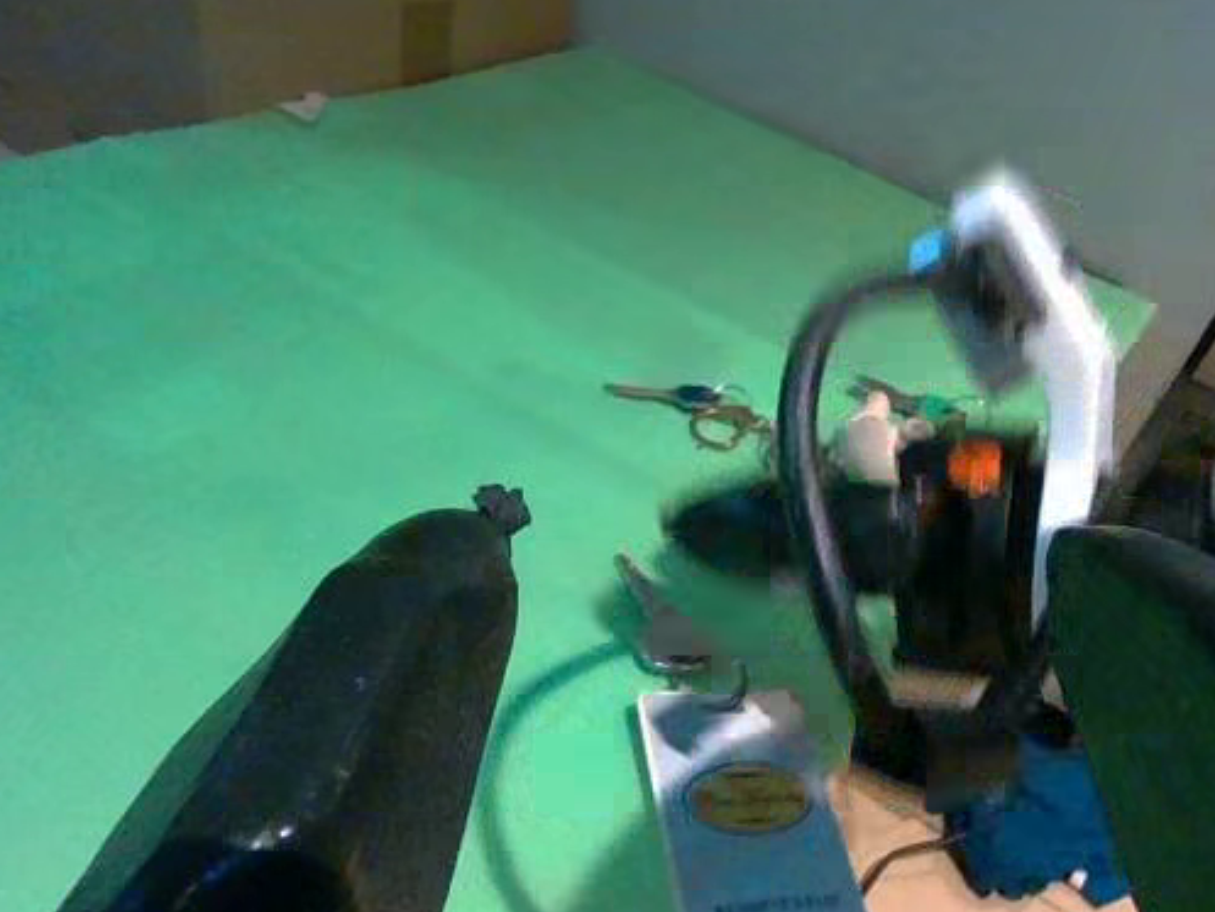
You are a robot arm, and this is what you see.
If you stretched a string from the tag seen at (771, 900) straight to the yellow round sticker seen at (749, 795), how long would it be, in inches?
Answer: 1
